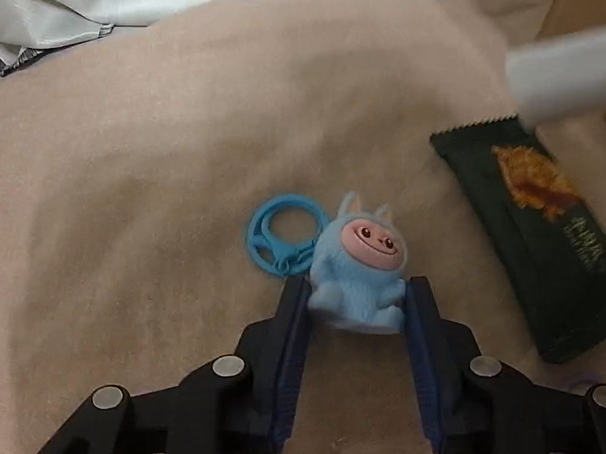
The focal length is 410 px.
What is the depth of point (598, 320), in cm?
11.7
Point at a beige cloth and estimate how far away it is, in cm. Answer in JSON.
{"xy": [28, 243], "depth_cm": 12.7}
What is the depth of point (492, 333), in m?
0.12
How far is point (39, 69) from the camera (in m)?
0.19
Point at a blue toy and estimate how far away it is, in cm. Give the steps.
Location: (358, 258)
Endpoints: (313, 259), (404, 265)
Size in the image = √((404 − 313)² + (265 − 259)²) = 91 px
True size ≈ 2.7 cm
Distance = focal length × true size / size in the image = 410 × 2.7 / 91 = 12.2 cm
